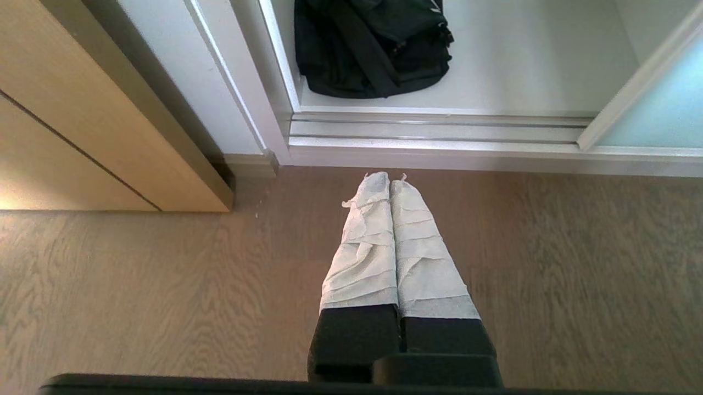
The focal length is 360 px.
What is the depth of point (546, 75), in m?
0.813
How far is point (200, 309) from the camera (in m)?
0.703
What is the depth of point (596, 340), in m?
0.653
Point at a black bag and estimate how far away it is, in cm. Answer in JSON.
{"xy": [372, 43], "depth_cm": 70.5}
